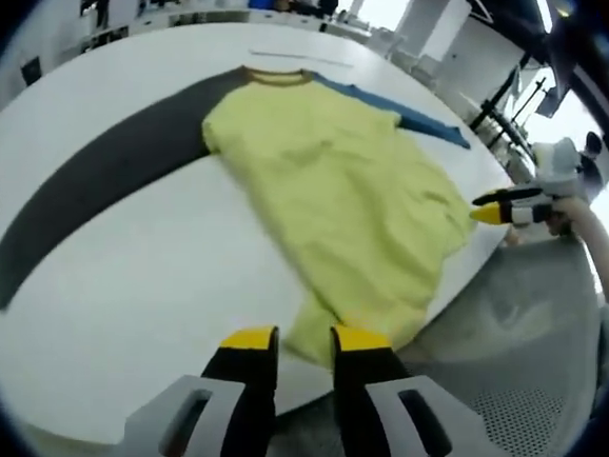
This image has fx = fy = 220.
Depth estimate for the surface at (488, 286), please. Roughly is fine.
The camera sees the surface at (488, 286) at a depth of 209 mm.
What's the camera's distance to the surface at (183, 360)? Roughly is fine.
The depth of the surface at (183, 360) is 103 mm.
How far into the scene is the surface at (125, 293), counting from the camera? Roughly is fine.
Seen from the camera, the surface at (125, 293) lies at a depth of 110 mm.
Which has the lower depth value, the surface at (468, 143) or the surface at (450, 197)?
Measured from the camera, the closer of the surface at (468, 143) and the surface at (450, 197) is the surface at (450, 197).
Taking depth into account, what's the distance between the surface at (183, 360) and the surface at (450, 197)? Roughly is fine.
The distance from the surface at (183, 360) to the surface at (450, 197) is 346 mm.
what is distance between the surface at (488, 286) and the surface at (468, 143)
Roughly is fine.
The vector from the surface at (488, 286) to the surface at (468, 143) has a length of 426 mm.
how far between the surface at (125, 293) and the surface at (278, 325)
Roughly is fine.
The surface at (278, 325) lies at a distance from the surface at (125, 293) of about 107 mm.
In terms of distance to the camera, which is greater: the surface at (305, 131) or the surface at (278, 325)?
Of the surface at (305, 131) and the surface at (278, 325), the more distant from the viewpoint is the surface at (305, 131).
